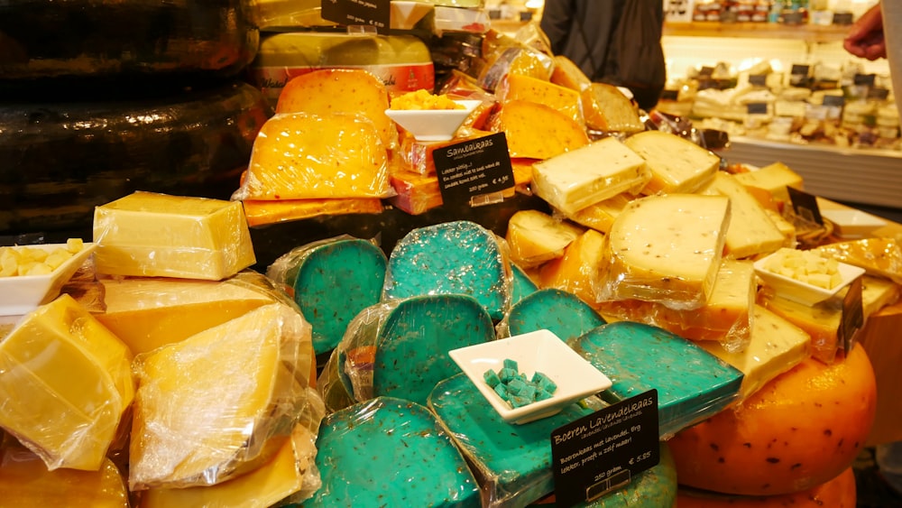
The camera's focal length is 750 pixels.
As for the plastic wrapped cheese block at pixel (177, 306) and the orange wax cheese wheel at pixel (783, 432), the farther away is the orange wax cheese wheel.
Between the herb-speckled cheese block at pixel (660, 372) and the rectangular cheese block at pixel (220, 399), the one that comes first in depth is the rectangular cheese block.
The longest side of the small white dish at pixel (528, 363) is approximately 111 millimetres.
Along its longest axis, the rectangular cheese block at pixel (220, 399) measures 139 millimetres.
